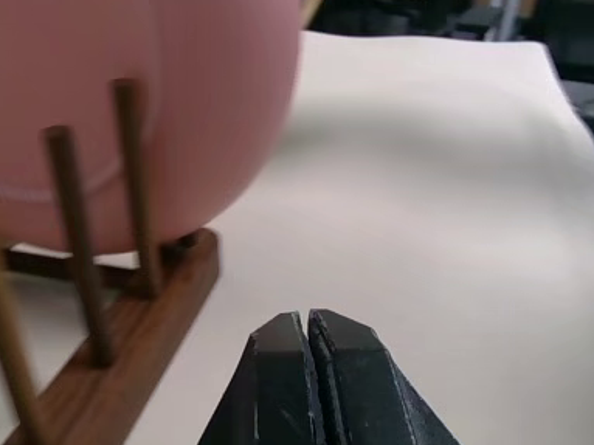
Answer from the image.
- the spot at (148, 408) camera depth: 196 mm
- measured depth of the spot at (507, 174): 364 mm
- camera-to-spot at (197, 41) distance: 182 mm
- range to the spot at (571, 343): 237 mm
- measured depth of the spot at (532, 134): 420 mm
